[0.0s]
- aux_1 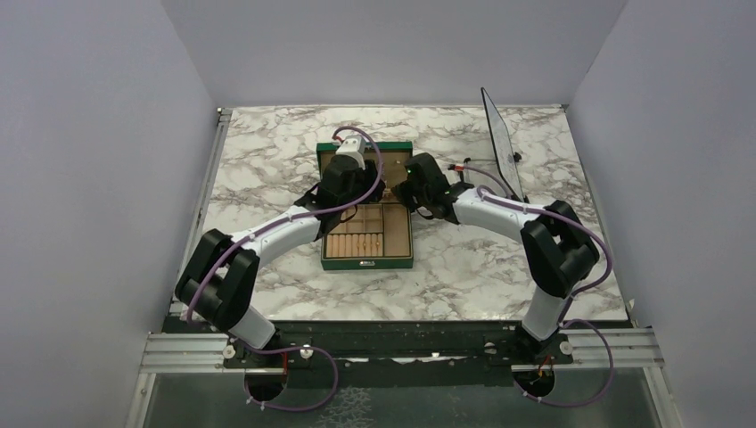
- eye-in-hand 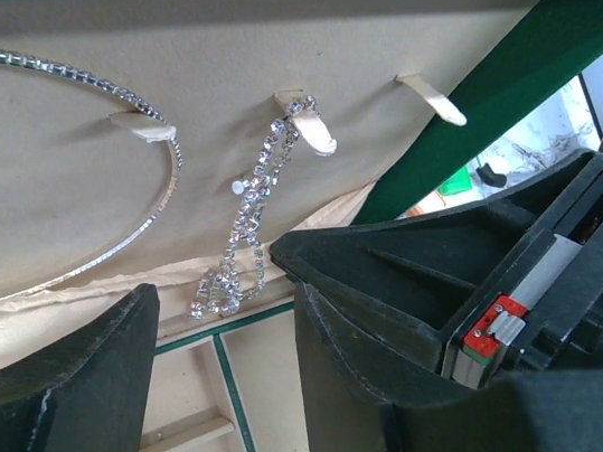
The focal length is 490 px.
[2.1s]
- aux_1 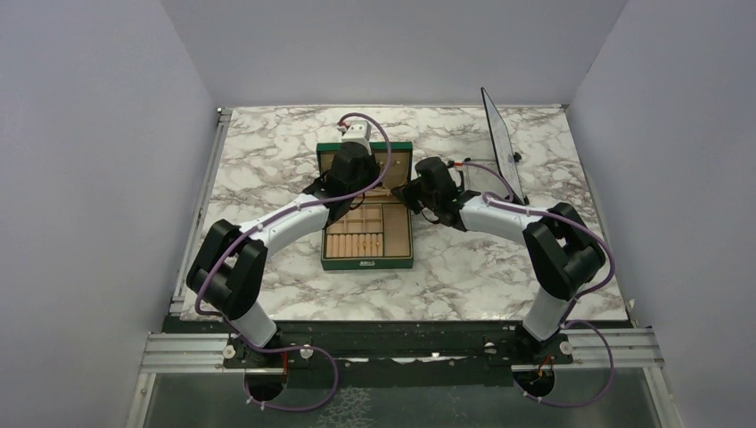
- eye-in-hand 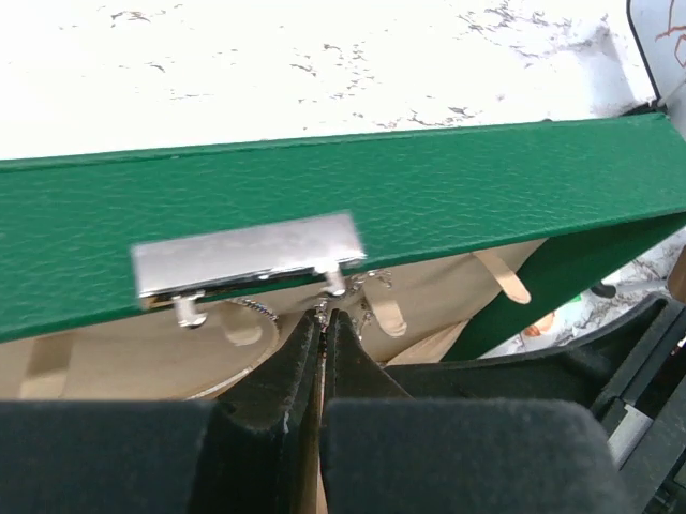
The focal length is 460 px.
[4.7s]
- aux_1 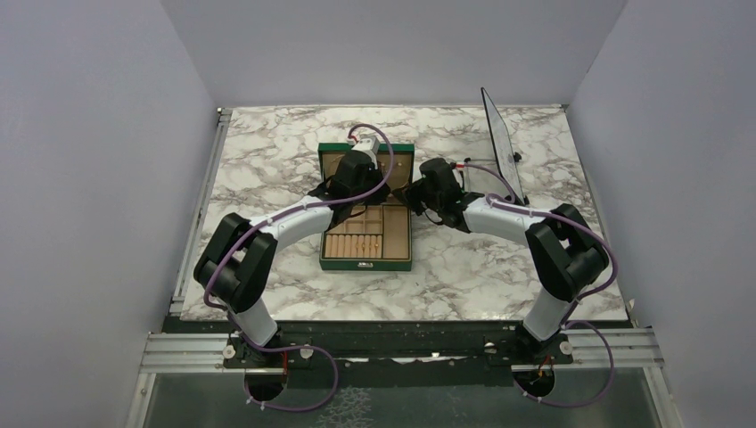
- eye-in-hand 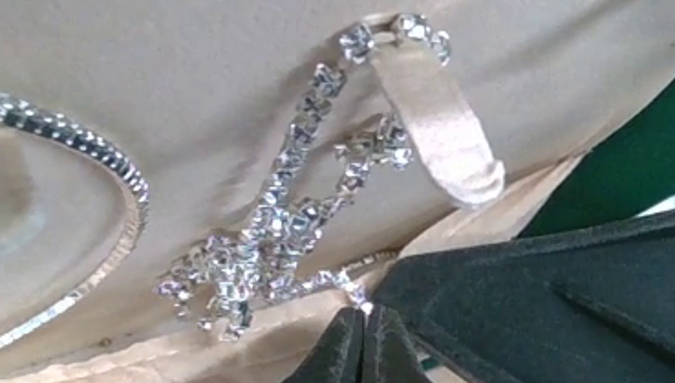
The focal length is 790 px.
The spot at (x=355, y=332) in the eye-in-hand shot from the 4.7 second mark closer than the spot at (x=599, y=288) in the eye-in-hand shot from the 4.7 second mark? Yes
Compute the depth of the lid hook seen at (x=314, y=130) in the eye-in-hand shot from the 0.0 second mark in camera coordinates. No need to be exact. Approximately 4 inches
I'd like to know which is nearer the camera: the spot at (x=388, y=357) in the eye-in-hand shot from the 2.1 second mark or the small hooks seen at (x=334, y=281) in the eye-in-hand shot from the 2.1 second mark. The small hooks seen at (x=334, y=281) in the eye-in-hand shot from the 2.1 second mark
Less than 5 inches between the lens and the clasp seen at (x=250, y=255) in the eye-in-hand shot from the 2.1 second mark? Yes
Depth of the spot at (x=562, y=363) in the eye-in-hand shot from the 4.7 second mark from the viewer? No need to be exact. Approximately 6 inches
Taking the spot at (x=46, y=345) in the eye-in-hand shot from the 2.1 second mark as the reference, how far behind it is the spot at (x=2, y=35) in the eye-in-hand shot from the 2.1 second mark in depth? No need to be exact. Approximately 7 inches
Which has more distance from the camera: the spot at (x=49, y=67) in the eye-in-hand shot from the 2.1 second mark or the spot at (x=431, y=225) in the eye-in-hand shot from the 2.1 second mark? The spot at (x=49, y=67) in the eye-in-hand shot from the 2.1 second mark
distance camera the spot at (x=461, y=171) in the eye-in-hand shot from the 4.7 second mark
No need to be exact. Approximately 3 inches
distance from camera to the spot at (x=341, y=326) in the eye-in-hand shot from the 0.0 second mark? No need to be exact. Approximately 4 inches
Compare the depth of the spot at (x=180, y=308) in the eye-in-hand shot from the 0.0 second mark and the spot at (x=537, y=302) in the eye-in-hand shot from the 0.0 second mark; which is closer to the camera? The spot at (x=537, y=302) in the eye-in-hand shot from the 0.0 second mark
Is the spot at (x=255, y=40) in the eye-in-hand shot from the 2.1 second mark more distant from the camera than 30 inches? No
